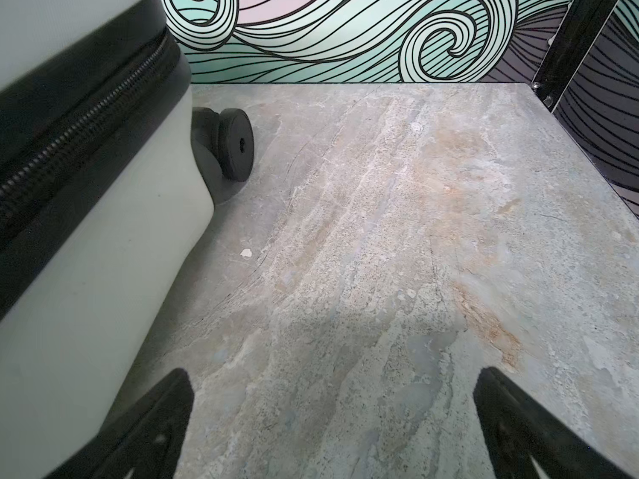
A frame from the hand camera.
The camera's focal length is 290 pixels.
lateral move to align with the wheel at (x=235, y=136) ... 7.9 cm left
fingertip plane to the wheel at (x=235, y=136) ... 18.5 cm
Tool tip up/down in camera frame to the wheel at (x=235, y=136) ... Up
